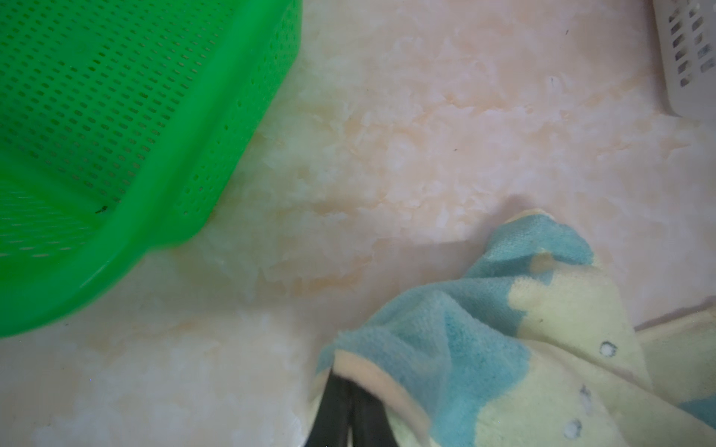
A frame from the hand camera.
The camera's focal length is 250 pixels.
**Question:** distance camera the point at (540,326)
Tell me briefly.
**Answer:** It's about 15.2 centimetres away.

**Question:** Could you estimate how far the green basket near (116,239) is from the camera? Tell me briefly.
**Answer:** 8.4 centimetres, roughly.

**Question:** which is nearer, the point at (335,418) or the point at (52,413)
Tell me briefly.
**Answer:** I'd say the point at (335,418).

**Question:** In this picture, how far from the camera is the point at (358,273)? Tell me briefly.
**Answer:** 17.7 centimetres, roughly.

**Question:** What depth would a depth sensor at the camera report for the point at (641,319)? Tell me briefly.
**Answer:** Its depth is about 17.4 centimetres.

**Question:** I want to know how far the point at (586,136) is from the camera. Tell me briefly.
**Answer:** That's 19.6 centimetres.

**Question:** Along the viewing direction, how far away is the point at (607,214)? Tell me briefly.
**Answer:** Looks like 18.7 centimetres.

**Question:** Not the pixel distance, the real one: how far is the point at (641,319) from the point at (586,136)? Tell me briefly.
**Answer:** Around 12.9 centimetres.

